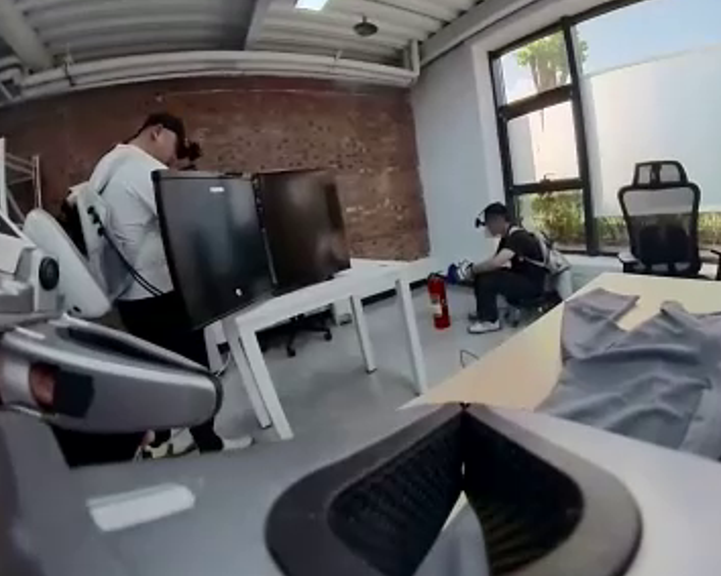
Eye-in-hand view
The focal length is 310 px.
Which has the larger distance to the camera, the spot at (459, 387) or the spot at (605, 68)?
spot at (605, 68)
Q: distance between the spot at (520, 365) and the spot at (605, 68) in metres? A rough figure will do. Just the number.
2.7
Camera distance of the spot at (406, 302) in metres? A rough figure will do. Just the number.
1.5
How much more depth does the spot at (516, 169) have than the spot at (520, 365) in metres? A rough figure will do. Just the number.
2.2
